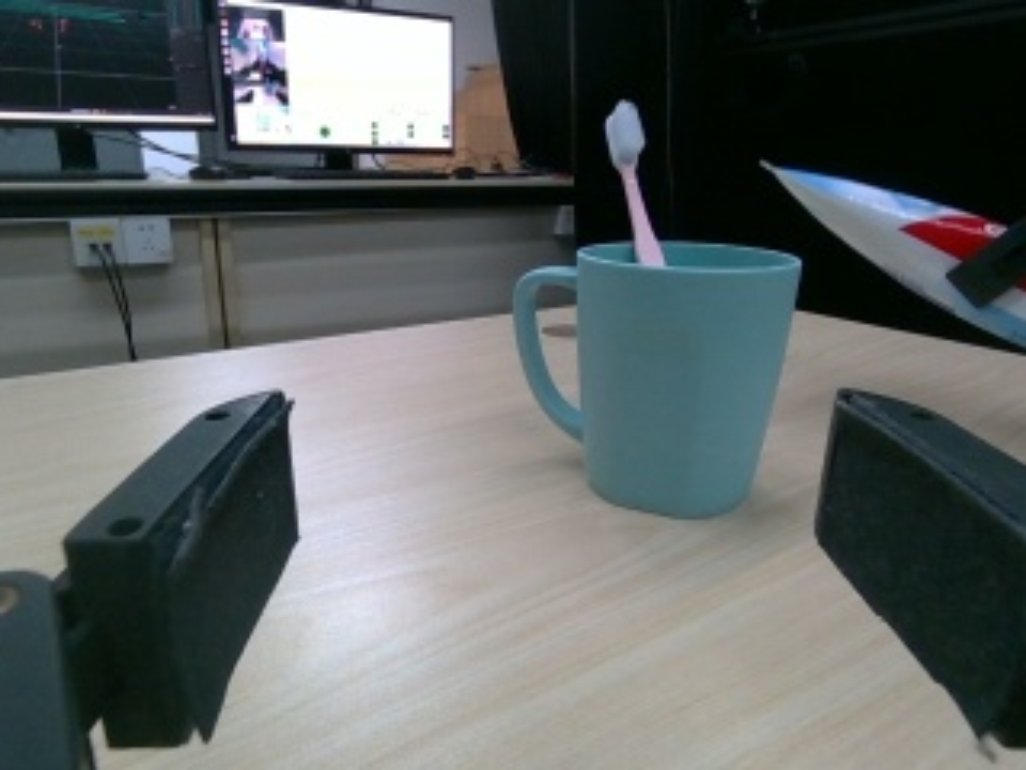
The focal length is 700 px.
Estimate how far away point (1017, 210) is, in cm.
106.3
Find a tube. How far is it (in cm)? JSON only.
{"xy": [925, 242], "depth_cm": 34.5}
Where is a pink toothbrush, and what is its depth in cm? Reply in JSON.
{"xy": [642, 226], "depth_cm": 31.7}
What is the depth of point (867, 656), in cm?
20.2
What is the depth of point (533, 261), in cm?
189.1
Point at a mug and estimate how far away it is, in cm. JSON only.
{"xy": [665, 376], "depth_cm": 25.8}
